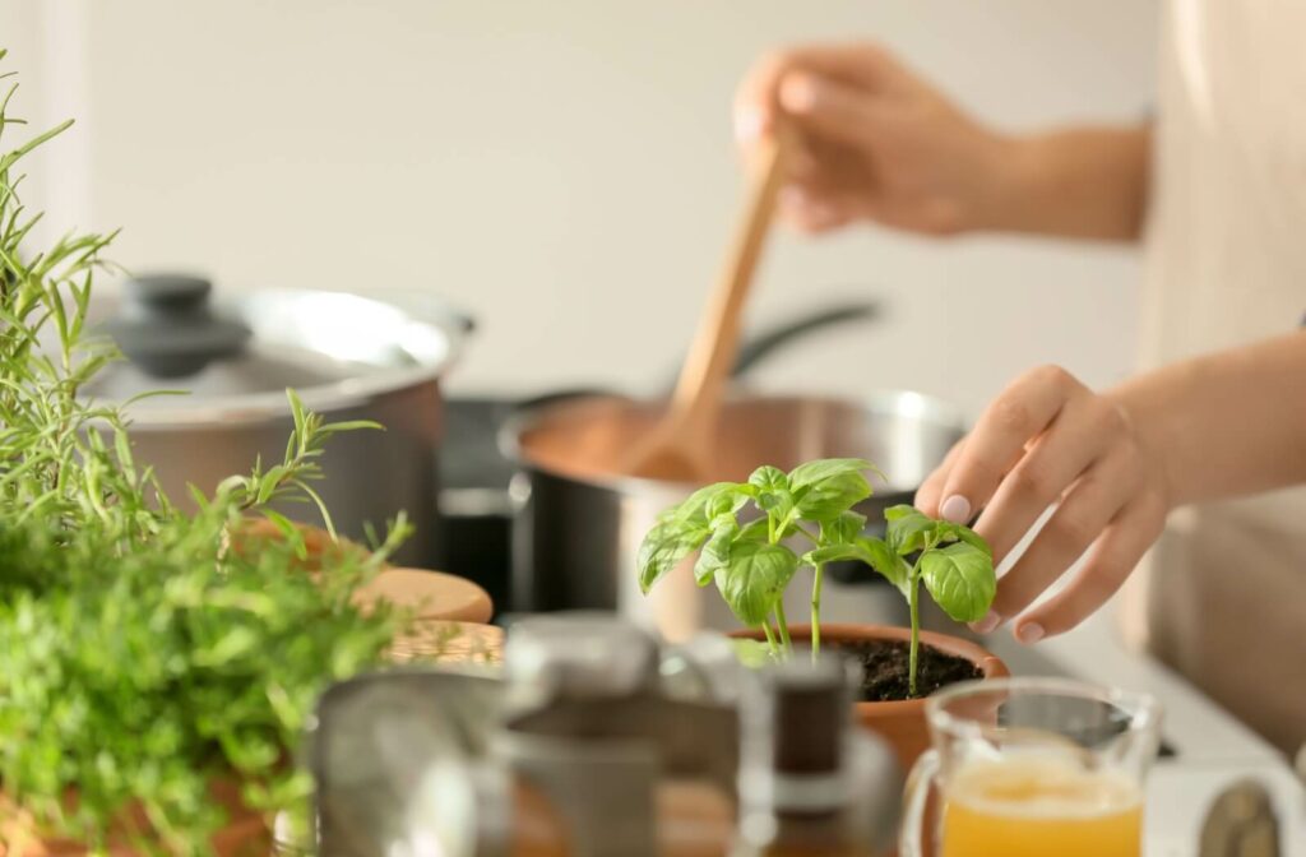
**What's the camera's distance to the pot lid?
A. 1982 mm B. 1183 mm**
B. 1183 mm

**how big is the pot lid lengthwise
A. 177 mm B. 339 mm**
A. 177 mm

